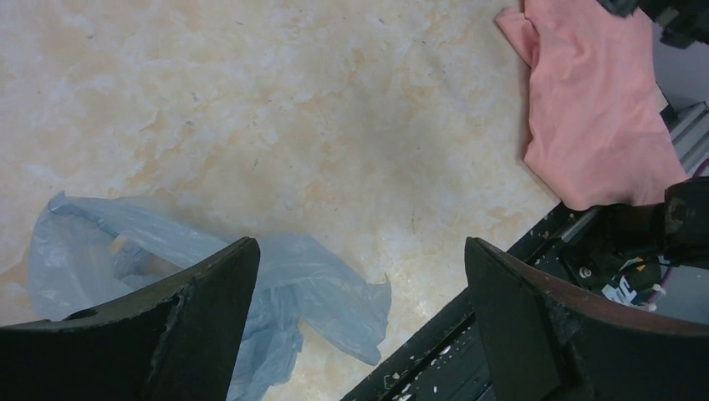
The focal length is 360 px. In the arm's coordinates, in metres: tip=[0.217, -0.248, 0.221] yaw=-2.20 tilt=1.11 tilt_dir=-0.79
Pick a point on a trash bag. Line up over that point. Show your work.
Trash bag: pixel (109, 246)
Going straight down, the gripper lands at: (320, 257)
Gap right in the image: about -0.109 m
Gap up in the image: about 0.002 m
Image right, in the arm's axes = (cos(yaw), sin(yaw)) = (cos(-2.20), sin(-2.20)) = (-0.589, -0.808)
Image up, in the arm's axes = (-sin(yaw), cos(yaw)) = (0.808, -0.589)
Move = gap right * image right + gap up * image up = -0.109 * (-0.589, -0.808) + 0.002 * (0.808, -0.589) = (0.066, 0.087) m
Goal = tip + move = (0.217, -0.248) + (0.066, 0.087) = (0.283, -0.161) m
Distance to move = sqrt(0.066^2 + 0.087^2) = 0.109 m
Lined up to begin with (within 0.02 m)? 0.109 >= 0.02, so no
